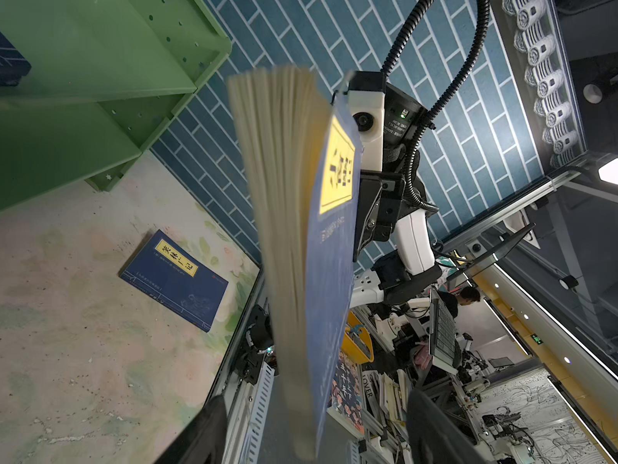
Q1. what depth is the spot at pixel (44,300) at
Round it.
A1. 14 in

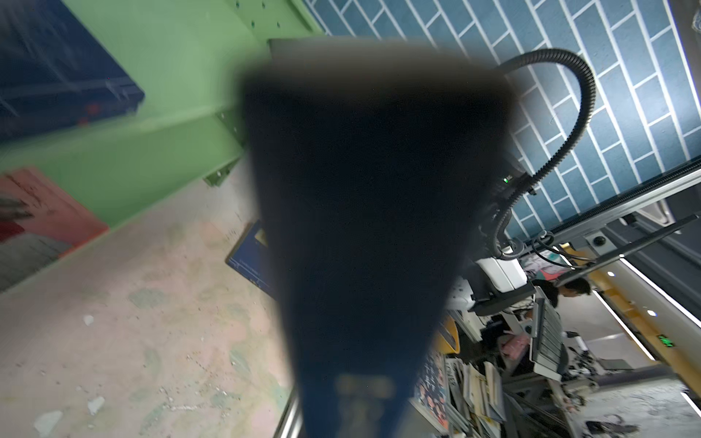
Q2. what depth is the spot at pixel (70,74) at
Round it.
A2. 5 in

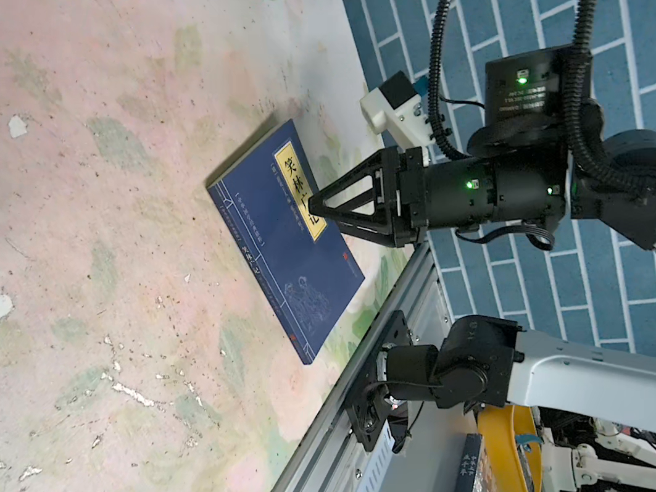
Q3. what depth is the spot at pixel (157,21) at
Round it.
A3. 12 in

